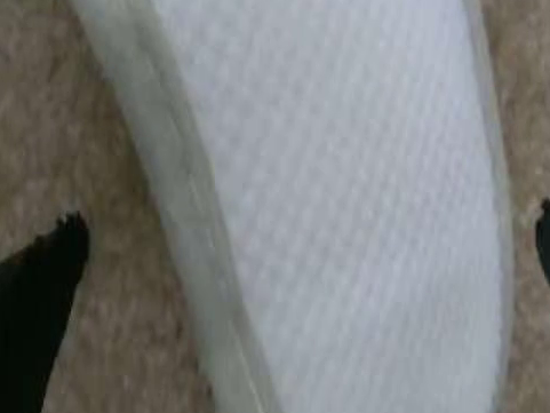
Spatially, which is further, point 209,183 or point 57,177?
point 57,177

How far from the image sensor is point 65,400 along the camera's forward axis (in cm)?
11.9

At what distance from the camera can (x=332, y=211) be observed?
4.43 inches

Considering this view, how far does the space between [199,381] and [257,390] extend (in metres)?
0.028

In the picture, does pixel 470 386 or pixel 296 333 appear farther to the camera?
pixel 470 386

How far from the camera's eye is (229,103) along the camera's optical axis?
0.332ft

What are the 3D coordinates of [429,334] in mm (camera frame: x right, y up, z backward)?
(35, -22, -126)

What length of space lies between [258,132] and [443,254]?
5.2 cm

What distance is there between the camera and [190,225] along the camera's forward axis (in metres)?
0.098

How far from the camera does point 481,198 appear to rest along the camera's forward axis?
136mm

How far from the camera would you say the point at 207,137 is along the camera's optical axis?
9.9 cm

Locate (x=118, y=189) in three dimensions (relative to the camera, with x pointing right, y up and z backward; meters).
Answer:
(-0.034, 0.003, -0.123)

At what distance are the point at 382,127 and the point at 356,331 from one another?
0.107 feet

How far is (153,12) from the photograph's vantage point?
94 millimetres

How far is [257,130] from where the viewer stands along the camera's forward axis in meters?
0.105

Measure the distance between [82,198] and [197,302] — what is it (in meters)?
0.036
